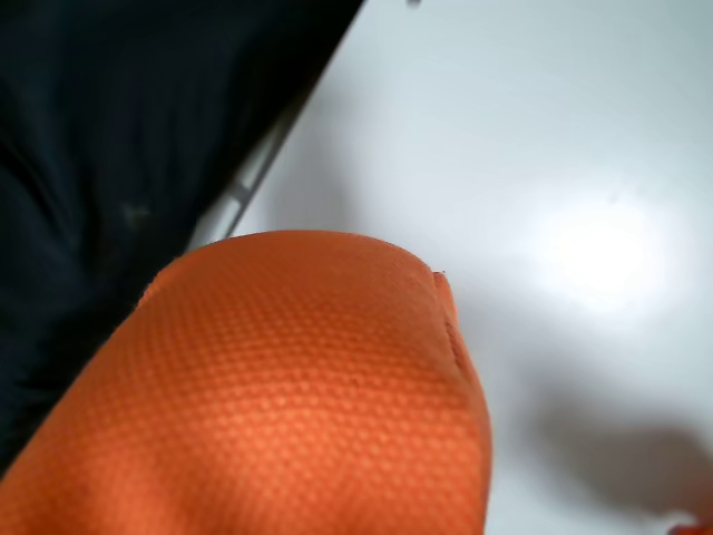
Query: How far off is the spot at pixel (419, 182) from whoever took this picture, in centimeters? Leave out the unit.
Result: 22.8
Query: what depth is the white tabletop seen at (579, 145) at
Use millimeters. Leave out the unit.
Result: 203
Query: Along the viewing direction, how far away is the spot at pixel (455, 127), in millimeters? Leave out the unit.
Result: 216
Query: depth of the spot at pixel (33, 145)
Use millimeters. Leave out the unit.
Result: 281
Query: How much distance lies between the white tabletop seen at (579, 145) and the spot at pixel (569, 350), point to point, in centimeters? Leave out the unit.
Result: 11.7
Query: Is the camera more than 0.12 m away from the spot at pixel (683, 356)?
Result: yes
